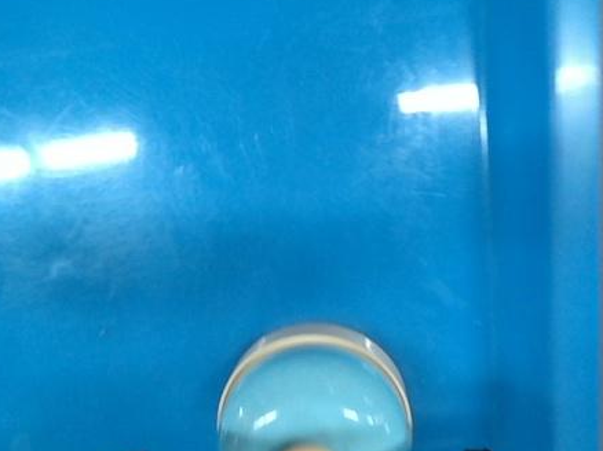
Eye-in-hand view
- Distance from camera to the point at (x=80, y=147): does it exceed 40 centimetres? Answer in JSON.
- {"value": false}
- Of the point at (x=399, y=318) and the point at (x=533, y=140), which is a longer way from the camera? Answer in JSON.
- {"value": "point at (x=399, y=318)"}
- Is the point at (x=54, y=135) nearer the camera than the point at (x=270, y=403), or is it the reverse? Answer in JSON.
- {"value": "point at (x=270, y=403)"}
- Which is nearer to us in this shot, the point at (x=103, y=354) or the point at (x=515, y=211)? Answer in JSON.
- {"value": "point at (x=515, y=211)"}
